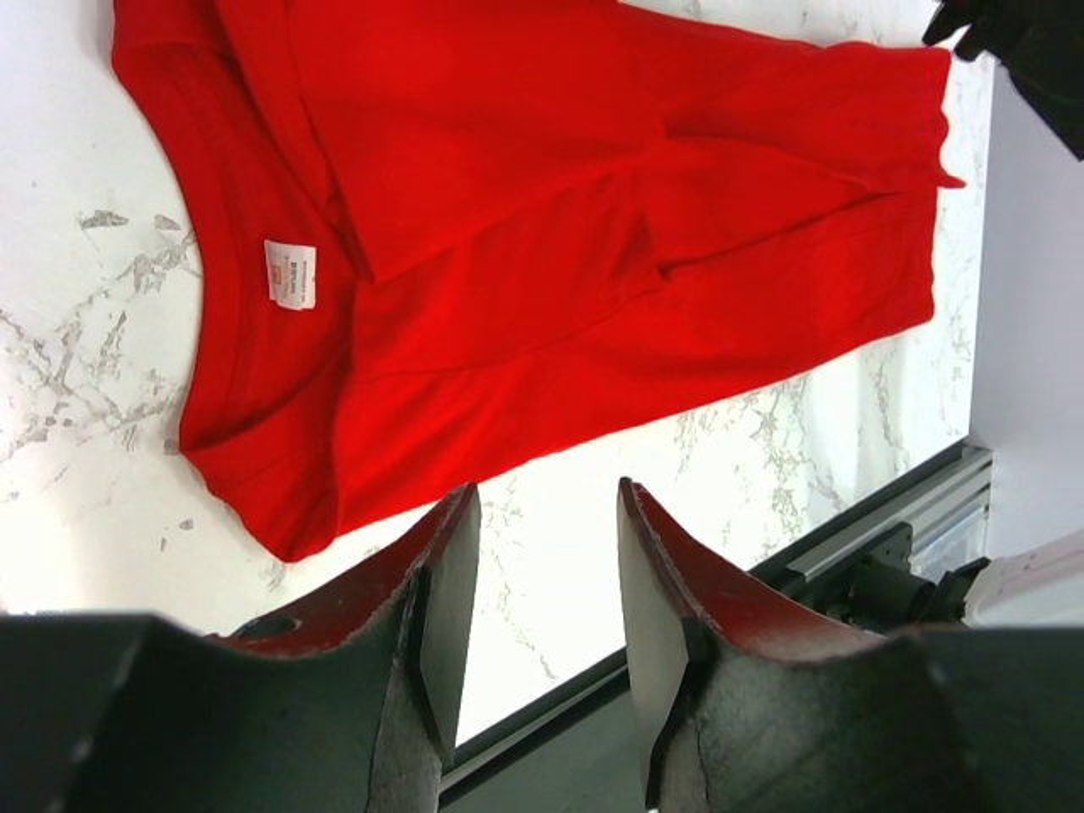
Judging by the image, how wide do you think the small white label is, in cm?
1.9 cm
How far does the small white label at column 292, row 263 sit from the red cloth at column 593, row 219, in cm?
17.1 cm
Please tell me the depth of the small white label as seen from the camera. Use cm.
26.8 cm
